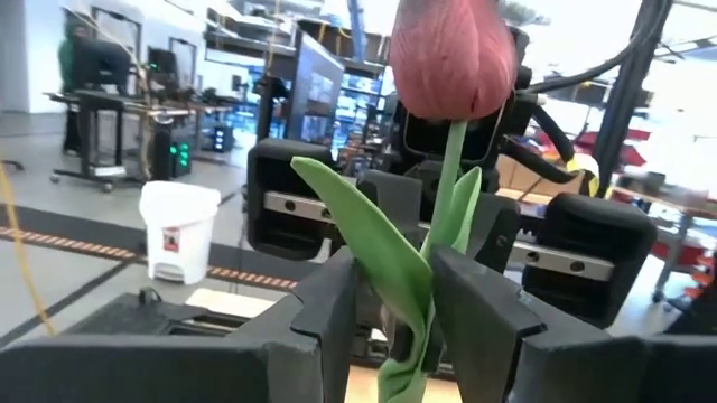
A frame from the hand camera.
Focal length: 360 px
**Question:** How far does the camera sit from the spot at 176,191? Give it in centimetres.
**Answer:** 240 centimetres

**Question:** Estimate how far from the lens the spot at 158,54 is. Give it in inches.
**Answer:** 196 inches

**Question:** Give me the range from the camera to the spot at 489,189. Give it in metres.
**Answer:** 0.18 metres

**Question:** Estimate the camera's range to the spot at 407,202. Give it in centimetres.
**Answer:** 15 centimetres

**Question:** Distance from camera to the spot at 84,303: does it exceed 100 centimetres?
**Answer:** yes

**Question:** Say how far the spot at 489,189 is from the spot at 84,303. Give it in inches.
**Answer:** 107 inches

